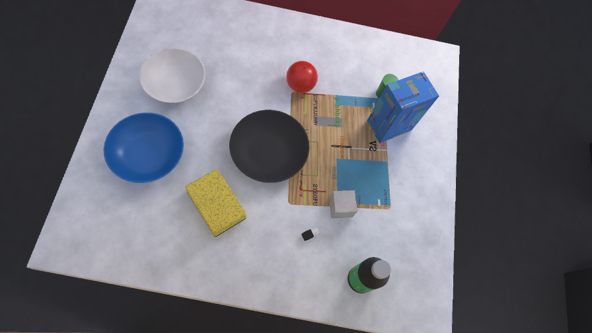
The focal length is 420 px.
1. the depth at the sponge at (216, 202), in centimetres?
Roughly 83.6 centimetres
2. how far away is the box at (402, 106) from the camera in this shot
Answer in centimetres.
Roughly 81.9 centimetres
3. If you measured from the camera, would the surface at (497, 329) or the plug at (310, 234) be closer?
The plug at (310, 234)
4. Camera distance of the bottle at (369, 275), in centimetres?
Roughly 72.9 centimetres
5. please estimate depth for the surface at (122, 24)
Answer in centimetres.
Roughly 204.0 centimetres
6. What's the camera depth reading for the surface at (33, 310), in centimetres?
Roughly 154.5 centimetres
7. Is the surface at (459, 115) more than 300 centimetres from where the picture was taken? Yes or no?
No
